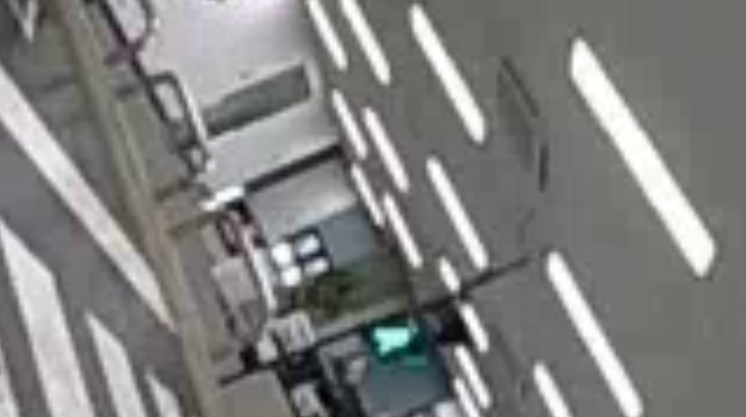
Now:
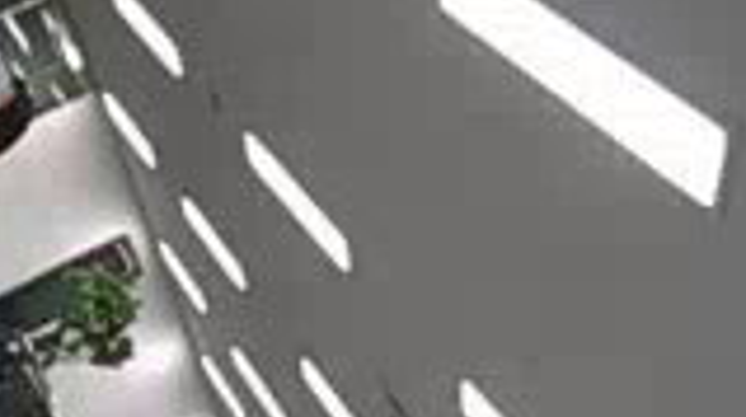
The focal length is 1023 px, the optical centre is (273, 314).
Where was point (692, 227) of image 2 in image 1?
out of view
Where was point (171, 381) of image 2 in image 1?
[274, 19]
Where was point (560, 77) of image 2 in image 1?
out of view
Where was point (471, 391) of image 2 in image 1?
[584, 54]
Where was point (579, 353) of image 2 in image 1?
[707, 22]
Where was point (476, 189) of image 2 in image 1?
out of view
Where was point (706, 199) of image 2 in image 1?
out of view
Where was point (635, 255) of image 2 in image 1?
out of view
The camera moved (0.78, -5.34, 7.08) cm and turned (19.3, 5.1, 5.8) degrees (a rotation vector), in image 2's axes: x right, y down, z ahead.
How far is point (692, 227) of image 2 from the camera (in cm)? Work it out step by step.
Same point in image 1: out of view, so can't triangulate
Depth by eye: about 291.6 cm
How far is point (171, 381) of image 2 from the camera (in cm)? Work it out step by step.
Same point in image 1: (274, 19)
Lens distortion: small
Corrected for the turn = (274, 19) rotated by (-19.3, -5.1, -5.8) degrees = (172, 376)
Disparity in y = 376 - 381 = -5 px, too small to triangulate
Depth by eye: about 806.4 cm
